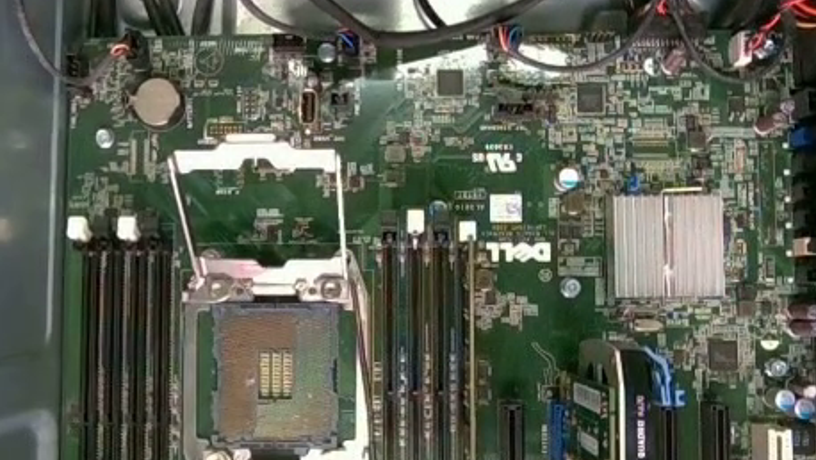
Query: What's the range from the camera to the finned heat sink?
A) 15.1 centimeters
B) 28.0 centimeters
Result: B) 28.0 centimeters
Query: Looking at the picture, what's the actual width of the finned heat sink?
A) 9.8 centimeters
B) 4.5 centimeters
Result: B) 4.5 centimeters
